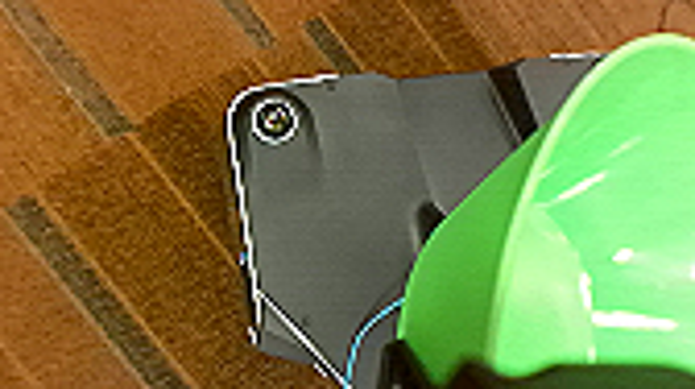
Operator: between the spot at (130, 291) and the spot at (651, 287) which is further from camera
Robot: the spot at (130, 291)
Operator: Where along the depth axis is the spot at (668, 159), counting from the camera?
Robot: around 16.4 cm
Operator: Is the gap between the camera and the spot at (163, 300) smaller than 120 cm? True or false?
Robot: true
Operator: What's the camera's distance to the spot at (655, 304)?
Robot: around 16.8 cm
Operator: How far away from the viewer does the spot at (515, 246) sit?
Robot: around 10.3 cm
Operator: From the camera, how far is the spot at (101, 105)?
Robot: around 67.7 cm
